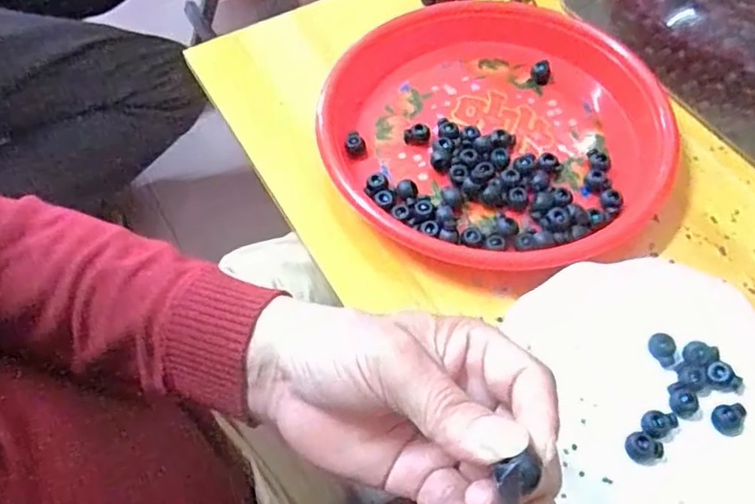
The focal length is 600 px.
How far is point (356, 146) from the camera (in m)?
0.442
